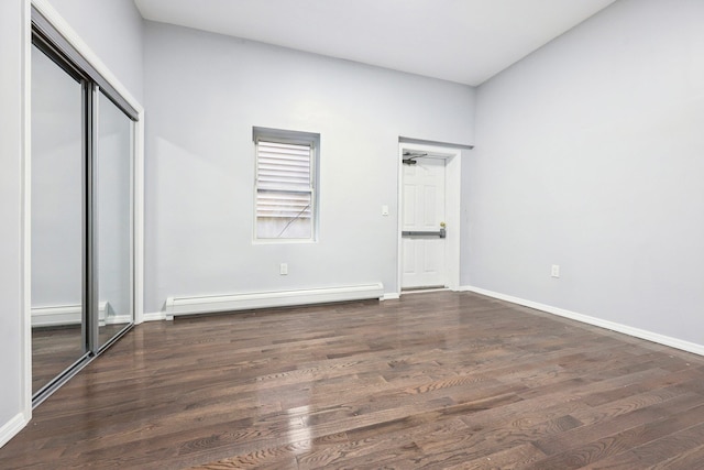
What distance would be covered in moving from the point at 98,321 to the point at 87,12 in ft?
6.66

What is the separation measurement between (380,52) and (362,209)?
184 centimetres

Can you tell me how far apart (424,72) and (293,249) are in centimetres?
286

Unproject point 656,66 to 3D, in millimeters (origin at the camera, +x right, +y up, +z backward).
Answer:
(2512, 1390, -2564)

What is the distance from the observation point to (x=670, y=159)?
2.48m

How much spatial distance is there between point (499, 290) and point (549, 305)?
678 mm

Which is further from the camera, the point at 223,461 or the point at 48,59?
the point at 48,59

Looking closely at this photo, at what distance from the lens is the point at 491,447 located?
4.30 ft

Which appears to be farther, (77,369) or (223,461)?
(77,369)

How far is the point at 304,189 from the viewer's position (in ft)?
12.4

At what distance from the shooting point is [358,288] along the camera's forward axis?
12.4ft

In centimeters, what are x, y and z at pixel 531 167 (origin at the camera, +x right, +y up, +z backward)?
(213, 79, -367)

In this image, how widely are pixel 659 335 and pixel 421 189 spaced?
114 inches

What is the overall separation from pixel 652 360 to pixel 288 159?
3.74m

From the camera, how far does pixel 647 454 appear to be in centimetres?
129

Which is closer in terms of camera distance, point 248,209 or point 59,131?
point 59,131

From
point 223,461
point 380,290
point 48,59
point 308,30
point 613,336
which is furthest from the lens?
point 380,290

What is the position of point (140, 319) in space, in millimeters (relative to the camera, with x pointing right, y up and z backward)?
(-2042, -817, -2994)

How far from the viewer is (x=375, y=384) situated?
1.83m

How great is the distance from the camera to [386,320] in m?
3.12

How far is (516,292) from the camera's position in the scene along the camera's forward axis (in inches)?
151

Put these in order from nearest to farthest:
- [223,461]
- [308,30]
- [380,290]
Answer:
[223,461], [308,30], [380,290]

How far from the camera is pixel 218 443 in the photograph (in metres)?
1.32
